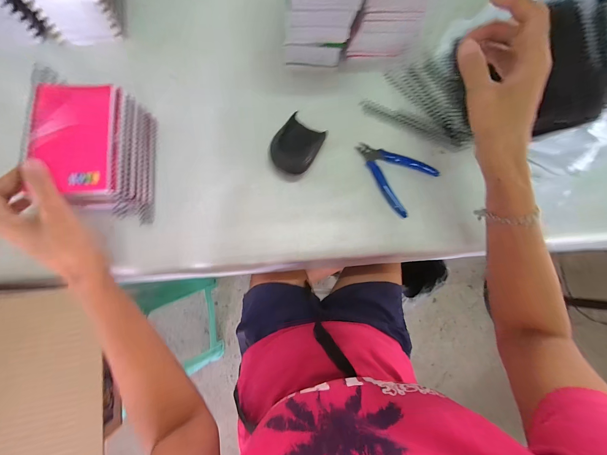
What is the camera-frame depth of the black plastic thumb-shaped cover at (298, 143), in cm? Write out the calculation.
Edge pixels: (308, 127), (278, 170)
Actual span parallel to the image plane: about 7.3 cm
Span in pixels = sqrt((308 - 278)^2 + (170 - 127)^2) = 52 px
Focal length: about 260 px
Distance = focal length * actual span / span in pixels = 260 * 7.3 / 52 = 36.5 cm
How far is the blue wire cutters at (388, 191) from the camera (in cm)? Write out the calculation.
Edge pixels: (360, 143), (406, 217)
Actual span parallel to the image plane: about 12.9 cm
Span in pixels = sqrt((406 - 360)^2 + (217 - 143)^2) = 87 px
Distance = focal length * actual span / span in pixels = 260 * 12.9 / 87 = 38.6 cm
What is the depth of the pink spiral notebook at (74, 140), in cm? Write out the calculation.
Edge pixels: (69, 85), (69, 195)
Actual span parallel to the image plane: about 12.1 cm
Span in pixels = 195 - 85 = 110 px
Distance = focal length * actual span / span in pixels = 260 * 12.1 / 110 = 28.6 cm
